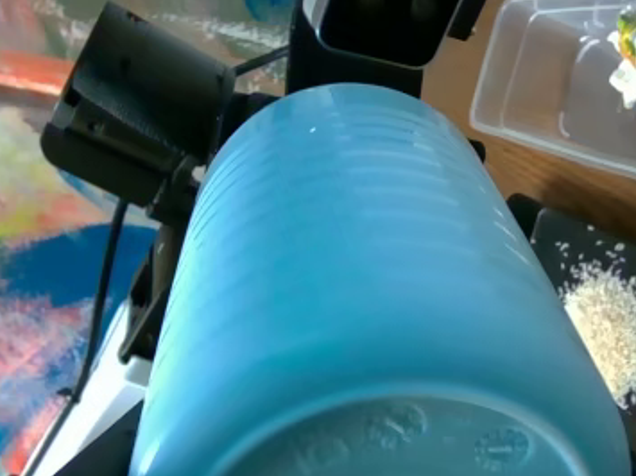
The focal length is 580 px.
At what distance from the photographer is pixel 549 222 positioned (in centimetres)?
58.0

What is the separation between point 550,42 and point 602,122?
10.4 centimetres

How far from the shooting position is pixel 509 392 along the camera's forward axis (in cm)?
6.5

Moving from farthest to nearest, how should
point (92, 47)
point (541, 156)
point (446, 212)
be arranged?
point (541, 156)
point (92, 47)
point (446, 212)

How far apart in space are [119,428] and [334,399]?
4.0 centimetres

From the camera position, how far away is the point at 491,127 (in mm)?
554

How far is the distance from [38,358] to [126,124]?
0.87 metres

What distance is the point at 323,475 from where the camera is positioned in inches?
2.73

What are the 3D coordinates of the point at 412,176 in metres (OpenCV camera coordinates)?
(0.016, -0.010, 0.094)

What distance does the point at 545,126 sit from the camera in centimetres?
58.6

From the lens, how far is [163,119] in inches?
9.32

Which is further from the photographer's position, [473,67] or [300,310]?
[473,67]

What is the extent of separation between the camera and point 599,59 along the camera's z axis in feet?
1.77

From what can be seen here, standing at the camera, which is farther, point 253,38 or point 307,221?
point 253,38

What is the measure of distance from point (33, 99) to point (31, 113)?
20 millimetres

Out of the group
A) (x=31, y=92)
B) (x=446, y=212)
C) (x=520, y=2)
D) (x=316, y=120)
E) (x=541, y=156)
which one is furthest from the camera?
(x=31, y=92)

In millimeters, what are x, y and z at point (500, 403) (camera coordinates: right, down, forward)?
(21, 19, 65)

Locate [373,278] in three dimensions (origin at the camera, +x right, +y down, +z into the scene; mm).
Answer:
(7, 5, 74)

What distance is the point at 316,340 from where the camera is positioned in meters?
0.07

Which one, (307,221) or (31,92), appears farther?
(31,92)

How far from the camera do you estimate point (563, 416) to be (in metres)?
0.07

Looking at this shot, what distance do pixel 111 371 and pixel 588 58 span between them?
1.693 feet
